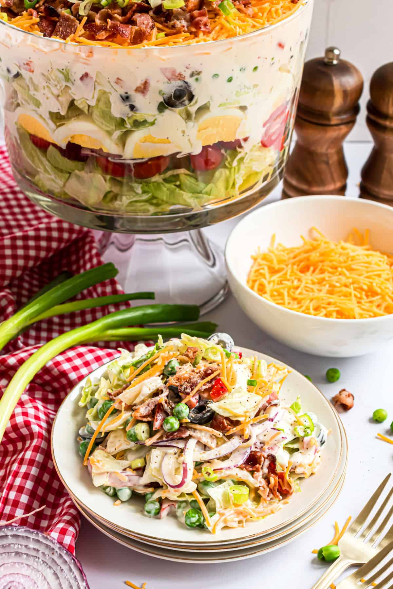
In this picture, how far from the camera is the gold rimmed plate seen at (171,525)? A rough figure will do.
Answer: 0.67 m
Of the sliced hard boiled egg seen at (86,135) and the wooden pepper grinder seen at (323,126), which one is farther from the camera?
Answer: the wooden pepper grinder
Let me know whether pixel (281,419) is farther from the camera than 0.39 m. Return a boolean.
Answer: true
